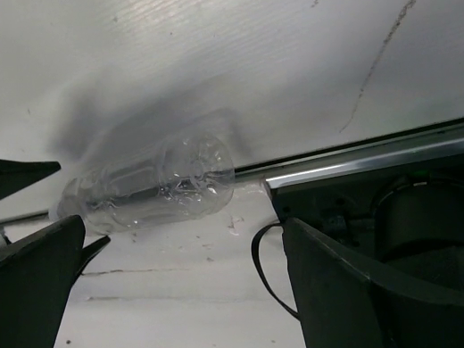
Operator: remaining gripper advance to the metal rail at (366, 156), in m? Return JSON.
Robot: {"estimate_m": 0.078}
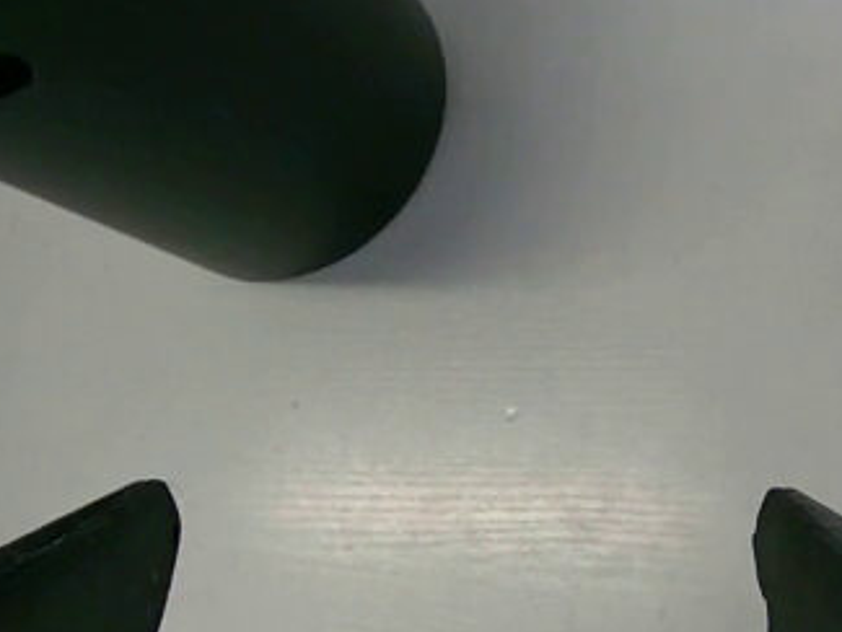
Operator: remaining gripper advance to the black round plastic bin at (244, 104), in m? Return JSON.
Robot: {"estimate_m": 0.225}
